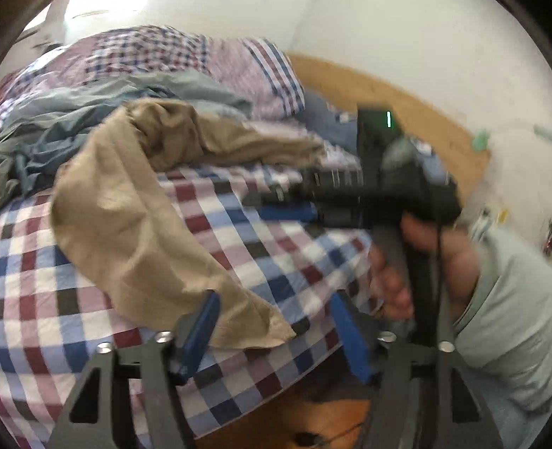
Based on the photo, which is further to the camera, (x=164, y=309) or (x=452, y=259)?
(x=164, y=309)

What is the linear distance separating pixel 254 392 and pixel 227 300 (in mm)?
98

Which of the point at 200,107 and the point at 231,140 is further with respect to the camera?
the point at 200,107

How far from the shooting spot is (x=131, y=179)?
0.604 ft

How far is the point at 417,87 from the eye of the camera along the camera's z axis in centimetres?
75.2

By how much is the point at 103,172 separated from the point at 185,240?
0.114 meters

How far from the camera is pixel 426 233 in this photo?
12.5 cm

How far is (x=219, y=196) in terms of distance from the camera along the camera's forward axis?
0.264 m

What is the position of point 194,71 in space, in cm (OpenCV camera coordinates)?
(-30.0, -58.0, 62.5)

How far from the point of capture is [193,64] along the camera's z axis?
2.311ft

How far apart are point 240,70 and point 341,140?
533 millimetres

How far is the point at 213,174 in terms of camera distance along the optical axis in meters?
0.312

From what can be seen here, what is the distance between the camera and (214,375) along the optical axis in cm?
14.5

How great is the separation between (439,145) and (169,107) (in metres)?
1.017

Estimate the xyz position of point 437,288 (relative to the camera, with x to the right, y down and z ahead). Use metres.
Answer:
(0.127, 0.048, 0.129)

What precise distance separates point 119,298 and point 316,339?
207 millimetres

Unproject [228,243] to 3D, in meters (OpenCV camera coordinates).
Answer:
(-0.049, 0.020, 0.222)

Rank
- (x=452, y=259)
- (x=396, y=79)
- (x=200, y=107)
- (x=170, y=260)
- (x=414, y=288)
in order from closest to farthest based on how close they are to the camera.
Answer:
(x=452, y=259) → (x=414, y=288) → (x=170, y=260) → (x=200, y=107) → (x=396, y=79)

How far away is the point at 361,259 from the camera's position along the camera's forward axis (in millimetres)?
289

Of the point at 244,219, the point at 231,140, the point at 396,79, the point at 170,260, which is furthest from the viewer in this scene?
the point at 396,79

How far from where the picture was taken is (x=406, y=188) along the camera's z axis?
126mm

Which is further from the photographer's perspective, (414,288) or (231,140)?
(231,140)

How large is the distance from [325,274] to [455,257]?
157 millimetres
